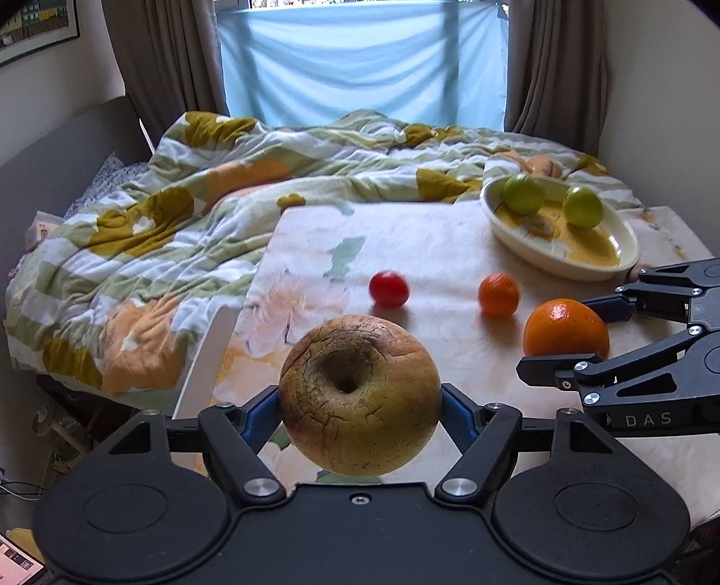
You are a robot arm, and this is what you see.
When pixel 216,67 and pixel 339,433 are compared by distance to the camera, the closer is pixel 339,433.
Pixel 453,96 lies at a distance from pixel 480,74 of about 7 in.
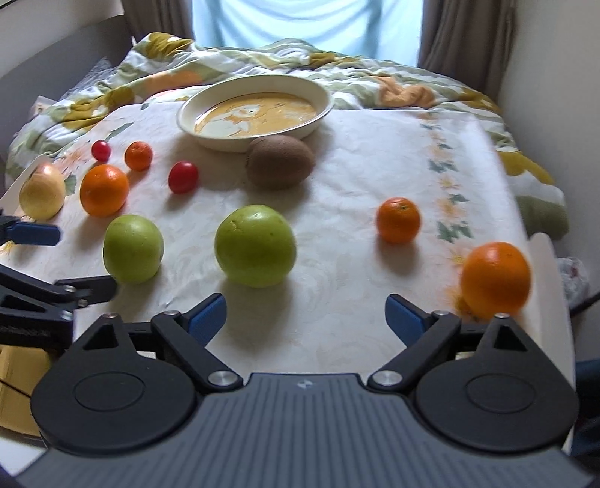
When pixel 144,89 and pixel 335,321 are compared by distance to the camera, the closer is pixel 335,321.
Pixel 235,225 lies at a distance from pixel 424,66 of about 55 in.
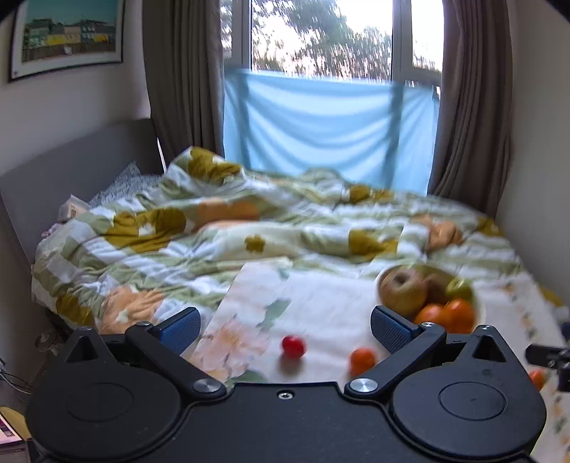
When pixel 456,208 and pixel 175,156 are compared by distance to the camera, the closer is pixel 456,208.
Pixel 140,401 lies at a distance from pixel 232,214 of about 36 in.
